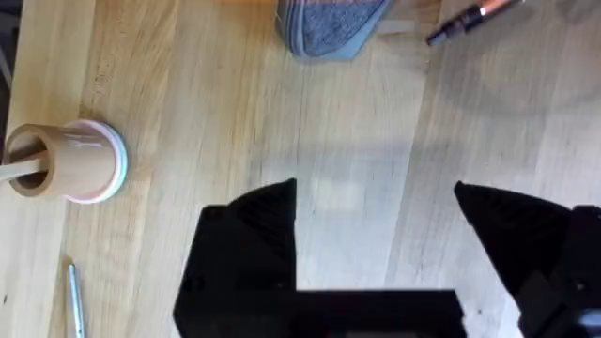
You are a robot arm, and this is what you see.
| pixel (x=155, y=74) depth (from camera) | 32.7 centimetres |
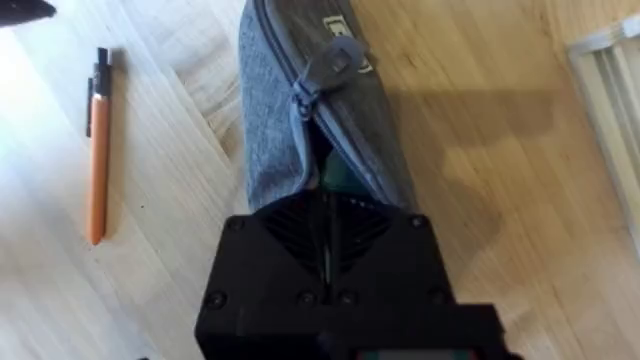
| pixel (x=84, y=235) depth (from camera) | 28.8 centimetres |
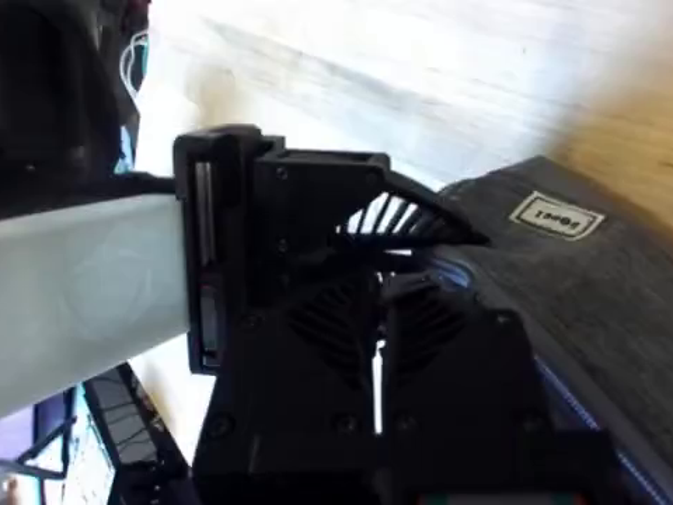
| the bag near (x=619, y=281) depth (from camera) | 20.8 centimetres |
